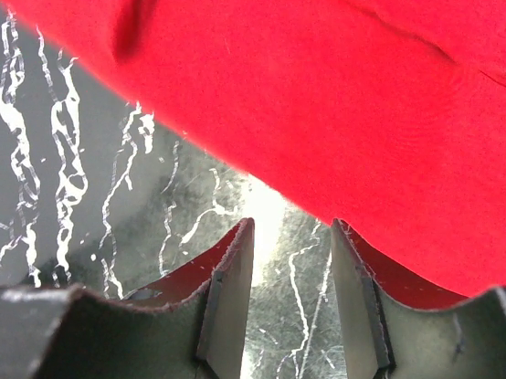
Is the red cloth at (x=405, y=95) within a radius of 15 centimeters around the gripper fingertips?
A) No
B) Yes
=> B) Yes
